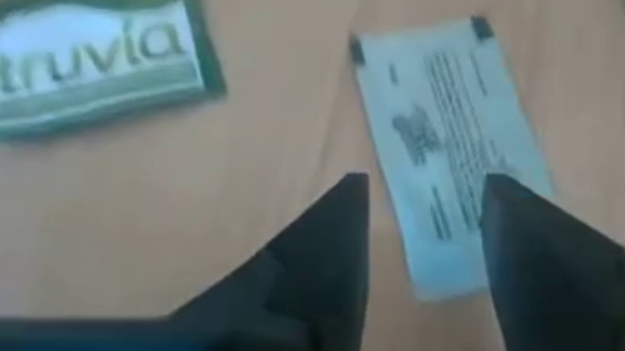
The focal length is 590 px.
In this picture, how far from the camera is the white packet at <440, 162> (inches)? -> 5.0 in
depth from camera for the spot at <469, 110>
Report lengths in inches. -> 5.1 in
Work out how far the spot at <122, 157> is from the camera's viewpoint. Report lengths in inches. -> 5.2 in
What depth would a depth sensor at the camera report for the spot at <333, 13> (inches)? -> 5.5 in
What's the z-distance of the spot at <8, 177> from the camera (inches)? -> 5.3 in
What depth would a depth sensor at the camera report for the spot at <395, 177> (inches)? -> 5.0 in
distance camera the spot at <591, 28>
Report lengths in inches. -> 5.2 in
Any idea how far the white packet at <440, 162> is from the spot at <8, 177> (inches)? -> 3.7 in
